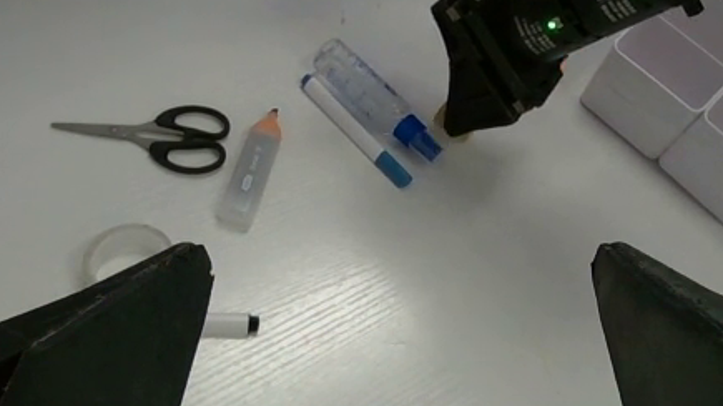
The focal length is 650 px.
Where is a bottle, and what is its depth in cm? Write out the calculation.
Location: (366, 95)
Opposite edges: (319, 51), (433, 159)
Size in the image = √((433 - 319)² + (159 - 51)²) = 157 px
Physical size ≈ 12.1 cm
Depth = focal length × physical size / size in the image = 650 × 12.1 / 157 = 50.1 cm
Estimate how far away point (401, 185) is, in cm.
49.1
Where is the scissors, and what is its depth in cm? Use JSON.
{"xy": [163, 137], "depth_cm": 45.5}
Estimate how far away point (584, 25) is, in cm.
39.9
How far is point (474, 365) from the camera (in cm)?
42.9
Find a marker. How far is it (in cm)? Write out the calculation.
Location: (314, 90)
Opposite edges: (302, 79), (407, 184)
Size in the image = √((407 - 302)² + (184 - 79)²) = 148 px
Physical size ≈ 12.1 cm
Depth = focal length × physical size / size in the image = 650 × 12.1 / 148 = 53.1 cm
